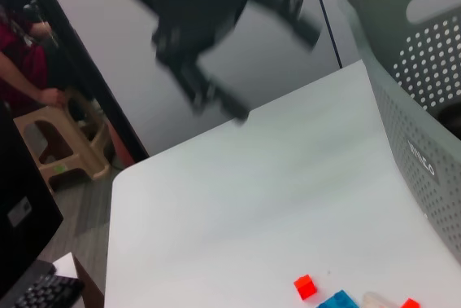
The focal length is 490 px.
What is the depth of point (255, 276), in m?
0.49
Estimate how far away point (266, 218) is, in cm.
55.2
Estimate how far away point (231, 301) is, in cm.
47.1
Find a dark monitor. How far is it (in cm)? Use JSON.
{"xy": [31, 218], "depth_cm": 89.4}
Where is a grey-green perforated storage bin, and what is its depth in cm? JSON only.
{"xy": [427, 65], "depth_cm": 52.9}
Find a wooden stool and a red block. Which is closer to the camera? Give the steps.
Wooden stool: pixel (87, 157), depth ≈ 258.5 cm
Red block: pixel (306, 288), depth ≈ 43.4 cm
Compare the depths: 43.4 < 258.5
Closer: red block
